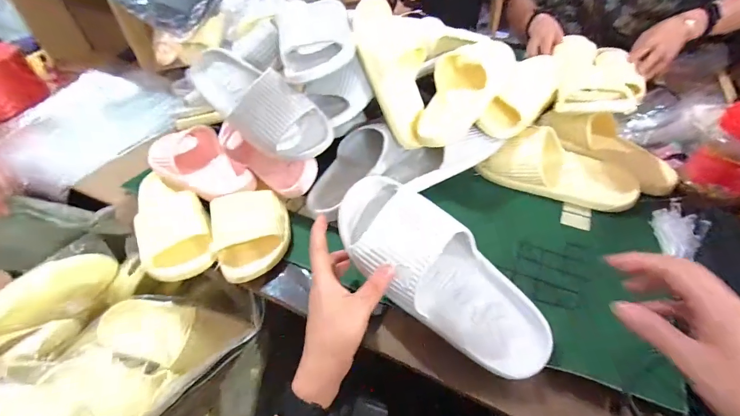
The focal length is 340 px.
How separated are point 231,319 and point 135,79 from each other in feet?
2.663

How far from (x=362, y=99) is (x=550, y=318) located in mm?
405

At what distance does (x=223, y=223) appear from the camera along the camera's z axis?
1.651ft

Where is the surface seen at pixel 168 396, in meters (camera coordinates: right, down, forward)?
(-0.251, 0.235, 0.418)

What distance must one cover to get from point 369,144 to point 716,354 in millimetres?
509

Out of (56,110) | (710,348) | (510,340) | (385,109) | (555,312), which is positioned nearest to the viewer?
(710,348)

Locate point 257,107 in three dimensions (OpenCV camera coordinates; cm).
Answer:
(-16.1, -14.4, 48.0)

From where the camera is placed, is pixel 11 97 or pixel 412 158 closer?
pixel 412 158

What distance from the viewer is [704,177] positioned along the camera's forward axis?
1.683 feet

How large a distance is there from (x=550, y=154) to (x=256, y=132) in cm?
46.4

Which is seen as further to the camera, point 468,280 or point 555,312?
point 555,312

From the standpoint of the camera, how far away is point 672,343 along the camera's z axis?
0.816 feet

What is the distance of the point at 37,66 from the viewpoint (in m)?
0.927

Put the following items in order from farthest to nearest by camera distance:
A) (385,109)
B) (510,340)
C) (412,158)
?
(412,158) → (385,109) → (510,340)

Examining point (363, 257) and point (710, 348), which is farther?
point (363, 257)

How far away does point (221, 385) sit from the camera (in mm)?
459

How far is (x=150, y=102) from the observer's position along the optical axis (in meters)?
0.976

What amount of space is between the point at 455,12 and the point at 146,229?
1128 mm

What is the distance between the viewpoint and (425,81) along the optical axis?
1.868 ft

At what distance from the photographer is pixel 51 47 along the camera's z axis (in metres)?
0.945

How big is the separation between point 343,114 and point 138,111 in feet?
2.541

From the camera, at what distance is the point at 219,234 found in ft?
1.644

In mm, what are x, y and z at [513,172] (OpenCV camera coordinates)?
(235, -58, 552)
